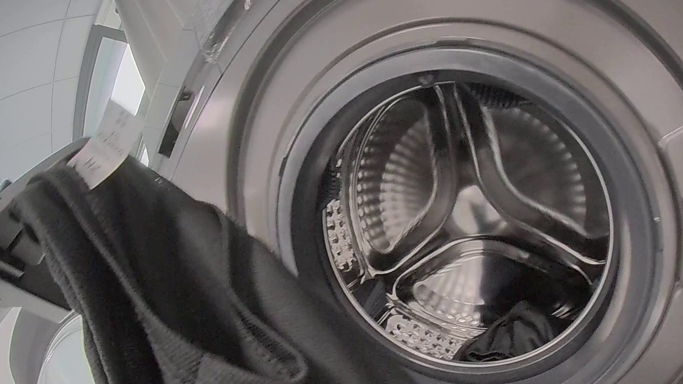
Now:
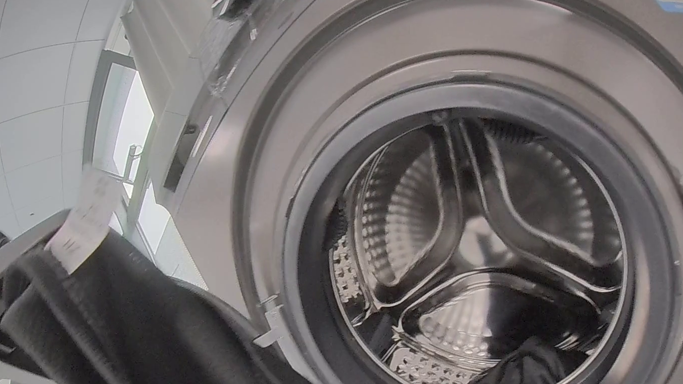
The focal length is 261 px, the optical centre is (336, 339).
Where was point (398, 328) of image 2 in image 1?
[392, 296]
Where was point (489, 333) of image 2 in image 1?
[481, 302]
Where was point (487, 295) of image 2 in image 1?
[480, 263]
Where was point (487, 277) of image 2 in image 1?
[481, 245]
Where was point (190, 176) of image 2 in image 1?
[185, 140]
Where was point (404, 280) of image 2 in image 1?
[398, 247]
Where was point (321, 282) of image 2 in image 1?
[315, 243]
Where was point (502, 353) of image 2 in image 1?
[494, 320]
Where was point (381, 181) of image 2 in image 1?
[376, 149]
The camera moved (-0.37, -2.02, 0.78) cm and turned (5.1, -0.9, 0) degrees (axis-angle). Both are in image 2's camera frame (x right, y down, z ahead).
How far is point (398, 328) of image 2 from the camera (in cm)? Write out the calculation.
Match in image 1: (392, 296)
Lens distortion: small
Corrected for the turn = (392, 296) rotated by (-5.1, 0.9, 0) degrees = (396, 319)
Parallax in y = 319 - 328 = -9 px, too small to triangulate
Depth ≈ 57.3 cm
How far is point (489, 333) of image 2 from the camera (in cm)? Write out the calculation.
Match in image 1: (481, 302)
Lens distortion: too large to triangulate
Depth ≈ 47.6 cm
